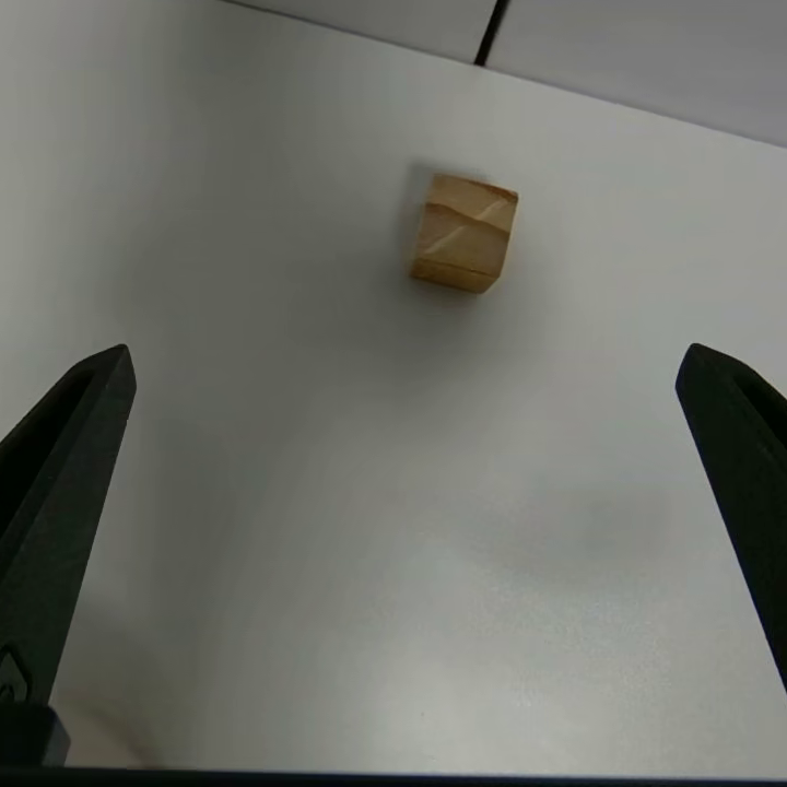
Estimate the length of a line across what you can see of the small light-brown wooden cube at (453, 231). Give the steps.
Real span ~ 2.7 cm
Edge pixels: (421, 224), (507, 244)
Apparent span = sqrt((507 - 421)**2 + (244 - 224)**2) = 88 px
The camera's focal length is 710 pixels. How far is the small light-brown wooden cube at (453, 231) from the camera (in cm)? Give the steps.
Distance from the camera = focal length * real span / apparent span = 710 * 2.7 / 88 = 21.8 cm
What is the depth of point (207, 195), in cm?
23.9
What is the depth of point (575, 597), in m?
0.232
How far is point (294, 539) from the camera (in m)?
0.231
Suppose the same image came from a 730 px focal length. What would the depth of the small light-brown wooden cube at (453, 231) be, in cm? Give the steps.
Distance from the camera = focal length * real span / apparent span = 730 * 2.7 / 88 = 22.4 cm
